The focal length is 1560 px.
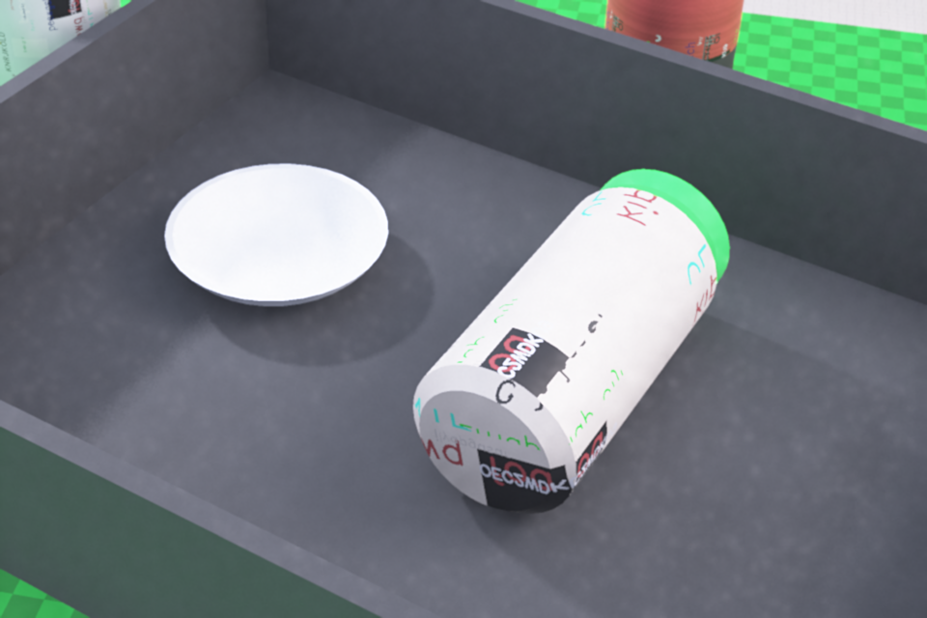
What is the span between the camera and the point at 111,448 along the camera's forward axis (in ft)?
1.813

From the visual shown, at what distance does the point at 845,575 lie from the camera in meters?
0.518

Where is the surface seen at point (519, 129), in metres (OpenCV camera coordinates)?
(0.025, -0.078, 0.683)

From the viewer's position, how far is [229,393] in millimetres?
575

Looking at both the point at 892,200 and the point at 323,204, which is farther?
the point at 323,204

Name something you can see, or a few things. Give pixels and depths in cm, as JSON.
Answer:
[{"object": "bowl", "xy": [276, 234], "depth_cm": 64.1}]

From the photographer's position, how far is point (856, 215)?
2.028ft

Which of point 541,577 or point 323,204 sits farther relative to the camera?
point 323,204

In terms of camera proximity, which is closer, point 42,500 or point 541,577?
point 42,500

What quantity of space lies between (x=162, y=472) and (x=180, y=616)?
0.283 feet

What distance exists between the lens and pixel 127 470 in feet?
1.467

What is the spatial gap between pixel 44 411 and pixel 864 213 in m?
0.322

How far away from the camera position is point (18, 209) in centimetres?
61.7

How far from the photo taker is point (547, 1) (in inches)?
31.65

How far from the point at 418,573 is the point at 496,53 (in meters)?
0.249

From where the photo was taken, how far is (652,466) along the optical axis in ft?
1.815

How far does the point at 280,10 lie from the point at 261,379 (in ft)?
0.696

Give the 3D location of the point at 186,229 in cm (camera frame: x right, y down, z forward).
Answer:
(-11.1, -3.2, 62.7)
